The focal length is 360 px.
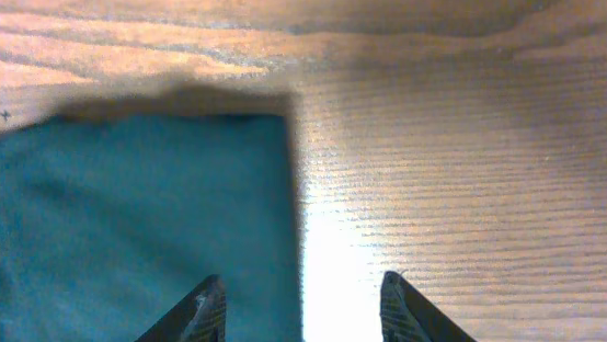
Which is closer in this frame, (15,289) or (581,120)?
(581,120)

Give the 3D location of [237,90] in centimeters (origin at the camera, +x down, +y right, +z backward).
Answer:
(-4.7, -3.8, -20.6)

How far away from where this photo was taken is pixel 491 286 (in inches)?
8.18

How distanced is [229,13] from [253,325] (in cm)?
18.3

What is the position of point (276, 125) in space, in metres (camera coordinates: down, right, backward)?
(-0.026, -0.016, -0.206)

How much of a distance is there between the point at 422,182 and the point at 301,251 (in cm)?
8.1

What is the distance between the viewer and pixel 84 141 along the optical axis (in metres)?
0.208

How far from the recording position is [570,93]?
19.7 centimetres

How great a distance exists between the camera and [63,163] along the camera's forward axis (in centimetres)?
20.9

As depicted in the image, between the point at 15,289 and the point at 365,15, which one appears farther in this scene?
the point at 15,289

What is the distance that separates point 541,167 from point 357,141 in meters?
0.105

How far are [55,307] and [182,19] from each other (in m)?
0.195

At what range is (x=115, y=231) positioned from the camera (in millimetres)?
214

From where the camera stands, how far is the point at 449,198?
20.5cm

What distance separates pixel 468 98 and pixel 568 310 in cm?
13.7

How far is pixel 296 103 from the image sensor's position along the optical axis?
205 mm

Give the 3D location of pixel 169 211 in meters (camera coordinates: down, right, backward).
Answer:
(0.024, -0.080, -0.211)

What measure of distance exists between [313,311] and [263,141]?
106 mm

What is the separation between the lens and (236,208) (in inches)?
8.28

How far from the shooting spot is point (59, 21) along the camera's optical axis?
207mm
